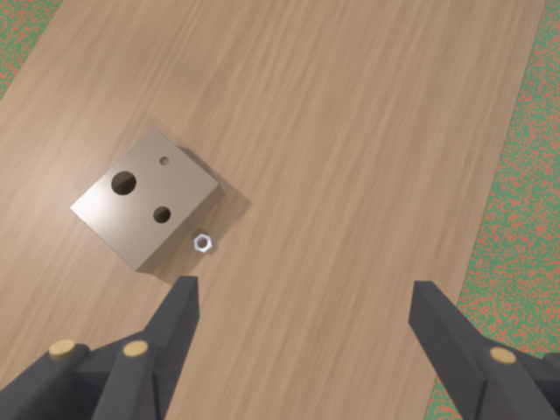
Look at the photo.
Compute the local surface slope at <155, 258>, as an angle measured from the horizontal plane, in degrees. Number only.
90

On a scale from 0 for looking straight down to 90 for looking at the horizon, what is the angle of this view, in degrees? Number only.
13

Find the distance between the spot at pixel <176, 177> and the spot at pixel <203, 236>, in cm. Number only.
5

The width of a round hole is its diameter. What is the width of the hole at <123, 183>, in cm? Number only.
2

